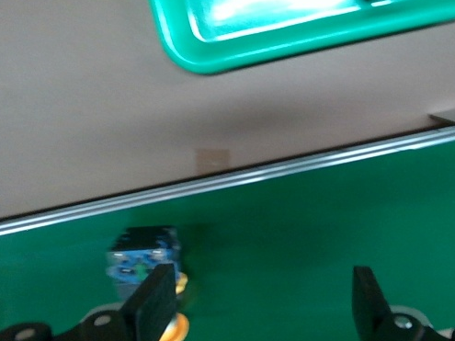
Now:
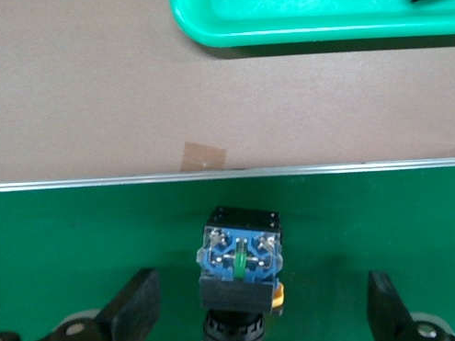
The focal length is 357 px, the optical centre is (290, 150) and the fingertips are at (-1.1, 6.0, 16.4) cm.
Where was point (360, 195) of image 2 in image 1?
[336, 183]
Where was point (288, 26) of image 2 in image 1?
[262, 45]
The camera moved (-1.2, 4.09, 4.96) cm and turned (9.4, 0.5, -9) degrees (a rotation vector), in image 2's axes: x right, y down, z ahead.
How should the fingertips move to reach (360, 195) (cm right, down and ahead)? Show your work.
Same point in image 1: (336, 183)
Lens distortion: small
Corrected for the turn = (336, 183) rotated by (-9.4, -0.5, 9) degrees = (324, 250)
Parallax in y = 250 - 195 = 55 px
Pixels from centre = 250 - 150 = 100 px
Depth = (focal length * move down - pixels from centre * move ahead) / parallax = (357 * 4.09 - 100 * 4.96) / 55 = (1460.13 - 496) / 55 = 964.13 / 55 = 17.5 cm
Right of the camera = (x - centre x) * depth / focal length = (360 - 290) * 17.5 / 357 = 3.4 cm
Down from the camera = (y - centre y) * depth / focal length = (195 - 150) * 17.5 / 357 = 2.2 cm
Offset = (right, down, depth) - fingertips = (3.4, 2.2, 17.5) - (-1.1, 6.0, 16.4) = (4.5, -3.8, 1.1) cm
Between the fingers? no
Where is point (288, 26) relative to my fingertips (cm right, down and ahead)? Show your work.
Same point in image 1: (262, 45)
Lens distortion: small
Corrected for the turn = (262, 45) rotated by (-9.4, -0.5, 9) degrees = (272, 103)
Parallax in y = 103 - 26 = 77 px
Pixels from centre = 103 - 150 = -47 px
Depth = (focal length * move down - pixels from centre * move ahead) / parallax = (357 * 4.09 - (-47) * 4.96) / 77 = (1460.13 - (-233.12)) / 77 = 1693.25 / 77 = 22.0 cm
Right of the camera = (x - centre x) * depth / focal length = (288 - 290) * 22.0 / 357 = -0.1 cm
Down from the camera = (y - centre y) * depth / focal length = (26 - 150) * 22.0 / 357 = -7.6 cm
Offset = (right, down, depth) - fingertips = (-0.1, -7.6, 22.0) - (-1.1, 6.0, 16.4) = (1.0, -13.6, 5.6) cm
Between the fingers? no
